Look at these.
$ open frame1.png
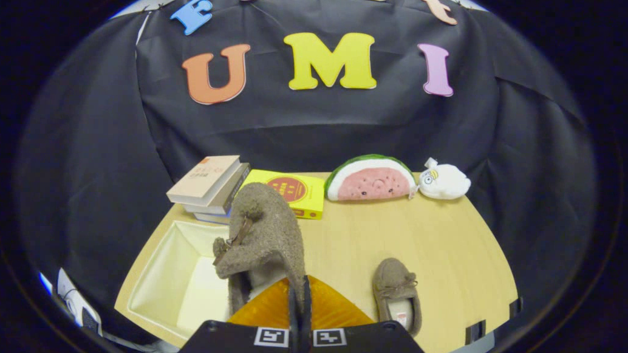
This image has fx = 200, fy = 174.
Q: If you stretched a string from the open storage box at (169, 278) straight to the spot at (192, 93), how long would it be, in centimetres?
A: About 88.1 cm.
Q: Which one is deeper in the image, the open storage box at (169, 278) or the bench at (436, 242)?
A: The bench.
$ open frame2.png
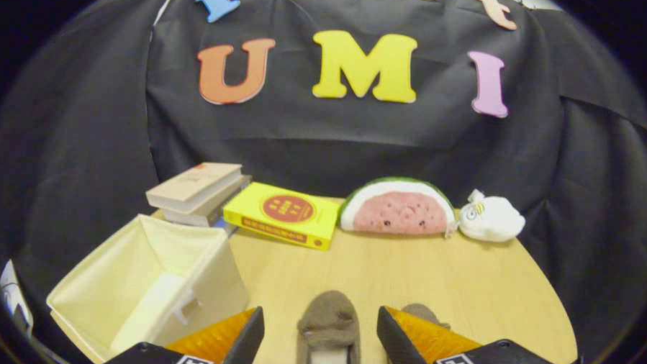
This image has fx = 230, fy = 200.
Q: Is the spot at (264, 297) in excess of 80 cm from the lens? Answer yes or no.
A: No.
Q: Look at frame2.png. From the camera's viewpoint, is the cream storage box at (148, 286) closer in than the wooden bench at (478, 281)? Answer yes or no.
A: Yes.
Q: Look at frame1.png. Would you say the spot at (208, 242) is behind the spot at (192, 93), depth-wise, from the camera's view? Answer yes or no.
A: No.
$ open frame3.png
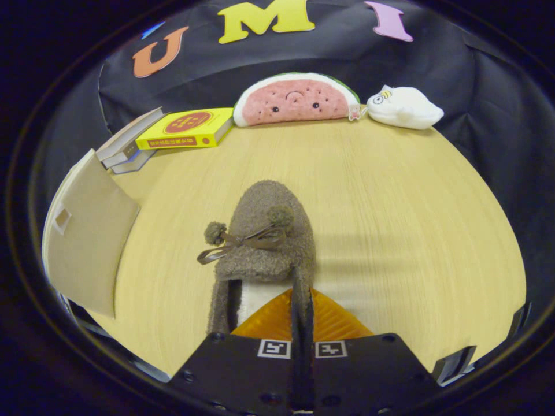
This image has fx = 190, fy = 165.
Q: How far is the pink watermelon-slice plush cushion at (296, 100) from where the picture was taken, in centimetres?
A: About 34.2 cm.
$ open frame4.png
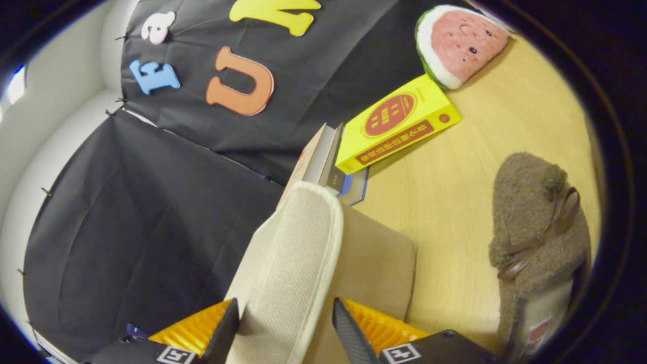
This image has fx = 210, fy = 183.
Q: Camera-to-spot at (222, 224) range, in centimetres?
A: About 94.3 cm.
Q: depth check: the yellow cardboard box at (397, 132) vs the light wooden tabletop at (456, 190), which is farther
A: The yellow cardboard box.
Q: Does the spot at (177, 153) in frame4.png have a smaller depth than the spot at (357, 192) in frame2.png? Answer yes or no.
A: No.
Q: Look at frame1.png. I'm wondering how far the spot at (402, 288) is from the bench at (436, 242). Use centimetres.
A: About 24.5 cm.
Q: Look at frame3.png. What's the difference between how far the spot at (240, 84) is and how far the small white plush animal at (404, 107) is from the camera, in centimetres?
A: About 29.1 cm.
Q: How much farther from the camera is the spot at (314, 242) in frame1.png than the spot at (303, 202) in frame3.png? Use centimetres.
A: 23.6 cm.
